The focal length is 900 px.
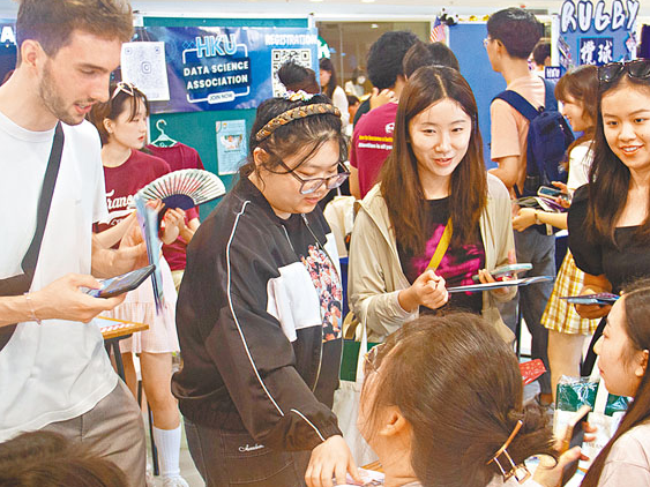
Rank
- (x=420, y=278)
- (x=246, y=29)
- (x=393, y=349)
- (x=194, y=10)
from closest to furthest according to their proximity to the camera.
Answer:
(x=393, y=349) → (x=420, y=278) → (x=246, y=29) → (x=194, y=10)

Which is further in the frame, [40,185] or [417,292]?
[417,292]

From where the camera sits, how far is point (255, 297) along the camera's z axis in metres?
1.86

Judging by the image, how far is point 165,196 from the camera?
2.21 meters

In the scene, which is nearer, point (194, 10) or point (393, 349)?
point (393, 349)

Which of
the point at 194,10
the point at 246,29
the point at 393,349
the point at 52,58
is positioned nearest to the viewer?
the point at 393,349

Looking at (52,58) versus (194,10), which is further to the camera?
(194,10)

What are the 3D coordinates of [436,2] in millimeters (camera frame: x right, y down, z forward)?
(1650, -3539, 13301)

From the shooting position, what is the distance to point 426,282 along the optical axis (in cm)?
235

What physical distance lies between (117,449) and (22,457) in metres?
0.99

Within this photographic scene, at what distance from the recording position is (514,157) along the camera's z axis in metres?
4.10

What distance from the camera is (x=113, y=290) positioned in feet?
5.90

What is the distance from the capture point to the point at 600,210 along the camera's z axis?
2587 millimetres

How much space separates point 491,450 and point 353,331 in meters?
1.37

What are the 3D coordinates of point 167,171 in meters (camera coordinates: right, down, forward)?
(-0.72, -0.33, 4.18)

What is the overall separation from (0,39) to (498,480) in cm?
906

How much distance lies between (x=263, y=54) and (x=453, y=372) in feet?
16.2

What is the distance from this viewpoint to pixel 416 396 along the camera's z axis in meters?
1.29

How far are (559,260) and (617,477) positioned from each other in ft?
10.7

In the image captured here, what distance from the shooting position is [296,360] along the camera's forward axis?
1.97 metres

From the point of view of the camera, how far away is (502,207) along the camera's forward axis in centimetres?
272

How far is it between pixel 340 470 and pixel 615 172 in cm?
136

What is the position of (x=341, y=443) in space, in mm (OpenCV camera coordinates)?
(31, 390, 1738)
